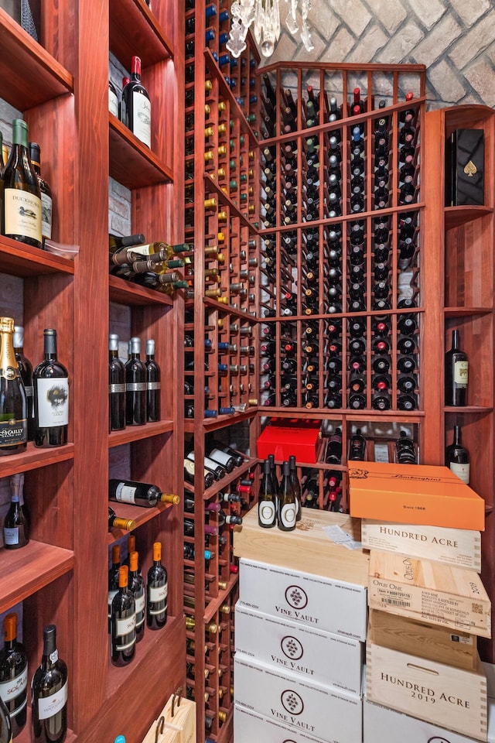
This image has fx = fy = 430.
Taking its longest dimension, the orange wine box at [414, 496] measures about 0.49 meters.
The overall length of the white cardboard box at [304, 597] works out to 0.51 meters.
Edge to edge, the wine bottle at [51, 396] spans 0.08 meters.
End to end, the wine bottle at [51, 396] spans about 0.27 meters.
